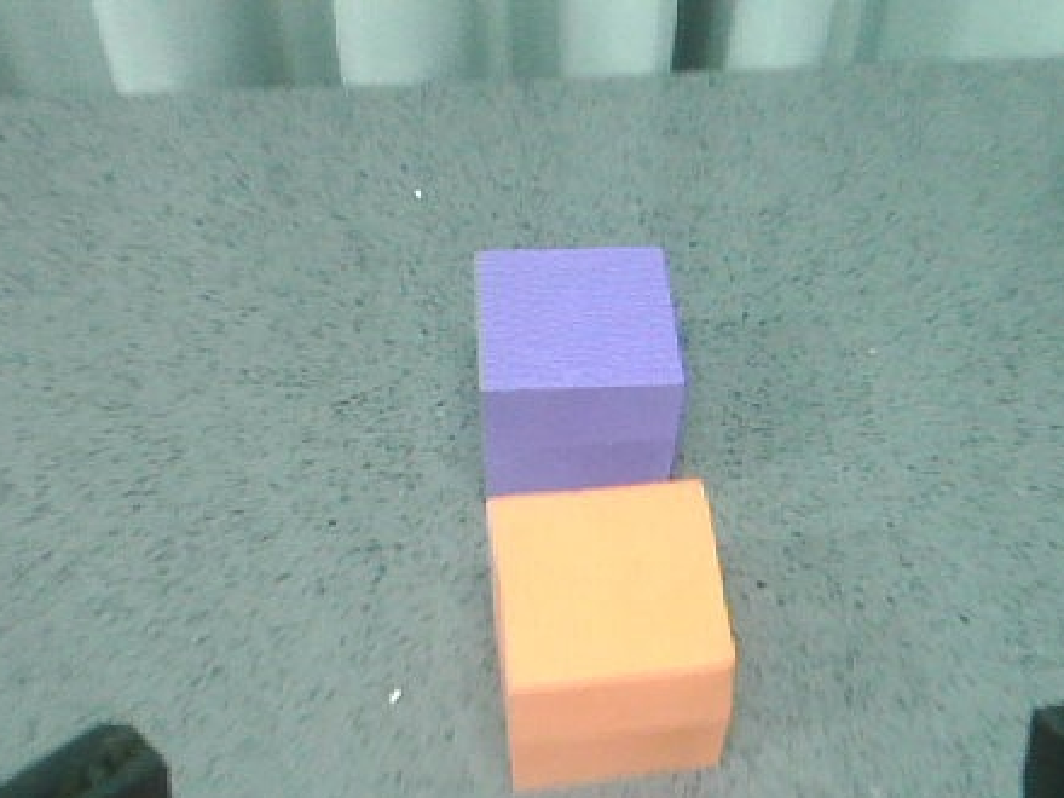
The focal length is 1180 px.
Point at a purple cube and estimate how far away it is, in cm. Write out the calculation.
Location: (579, 327)
Edges: (479, 374), (680, 361)
Span in the image = √((680 - 479)² + (374 - 361)²) = 201 px
Real span ≈ 5.9 cm
Depth = focal length × real span / span in the image = 1180 × 5.9 / 201 = 34.6 cm
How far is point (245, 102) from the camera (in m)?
0.515
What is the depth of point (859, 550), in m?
0.389
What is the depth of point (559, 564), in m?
0.306
